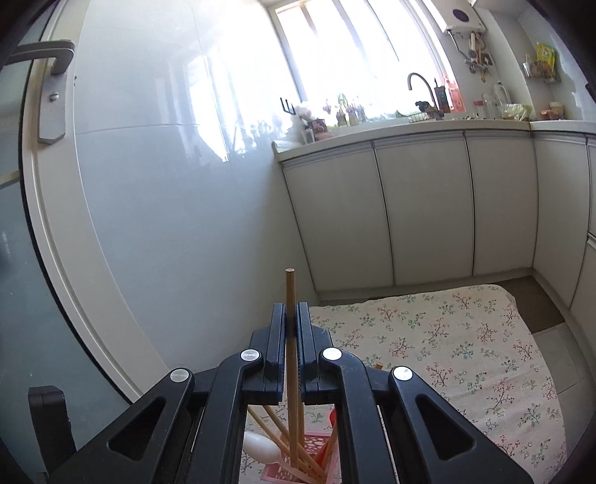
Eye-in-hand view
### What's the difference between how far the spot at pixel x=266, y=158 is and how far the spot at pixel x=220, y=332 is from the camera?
Roughly 312 mm

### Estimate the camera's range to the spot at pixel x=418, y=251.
Roughly 890 mm

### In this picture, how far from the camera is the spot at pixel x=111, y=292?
Roughly 211 mm

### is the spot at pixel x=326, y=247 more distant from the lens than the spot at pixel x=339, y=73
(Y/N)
N

